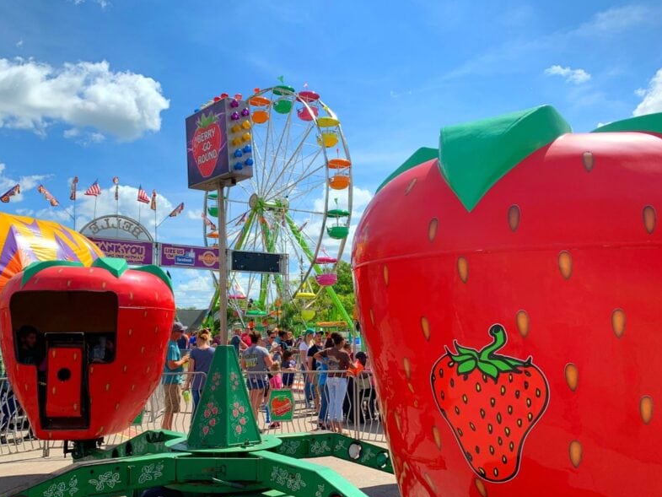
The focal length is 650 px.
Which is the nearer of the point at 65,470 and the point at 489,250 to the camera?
the point at 489,250

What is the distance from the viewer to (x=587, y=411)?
5.15 feet

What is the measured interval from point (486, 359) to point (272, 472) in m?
2.48

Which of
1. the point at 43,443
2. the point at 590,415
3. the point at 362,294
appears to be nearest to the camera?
the point at 590,415

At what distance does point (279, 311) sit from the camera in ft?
133

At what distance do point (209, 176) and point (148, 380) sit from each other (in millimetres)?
2086

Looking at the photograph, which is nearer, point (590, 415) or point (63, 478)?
point (590, 415)

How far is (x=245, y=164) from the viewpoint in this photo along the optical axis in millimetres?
6009

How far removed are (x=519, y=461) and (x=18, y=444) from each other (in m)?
8.92

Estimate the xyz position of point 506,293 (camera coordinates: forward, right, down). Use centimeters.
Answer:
(162, 43, 11)

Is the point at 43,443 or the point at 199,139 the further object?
the point at 43,443

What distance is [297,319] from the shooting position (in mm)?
44059

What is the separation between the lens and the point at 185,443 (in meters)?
4.35

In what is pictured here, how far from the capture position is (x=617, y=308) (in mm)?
1534

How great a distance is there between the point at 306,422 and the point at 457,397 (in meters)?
9.17

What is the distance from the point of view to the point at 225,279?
518 centimetres

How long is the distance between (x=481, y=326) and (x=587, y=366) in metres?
0.26

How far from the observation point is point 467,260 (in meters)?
1.67

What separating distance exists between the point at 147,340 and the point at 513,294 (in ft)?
12.3

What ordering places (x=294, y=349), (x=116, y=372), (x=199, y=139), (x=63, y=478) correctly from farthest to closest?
(x=294, y=349)
(x=199, y=139)
(x=116, y=372)
(x=63, y=478)

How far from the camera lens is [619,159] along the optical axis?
1.61 meters

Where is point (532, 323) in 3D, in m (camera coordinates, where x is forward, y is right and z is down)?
(1.59, 0.49, 0.18)

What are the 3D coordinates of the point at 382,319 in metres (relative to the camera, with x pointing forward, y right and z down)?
(1.90, 0.15, 0.21)
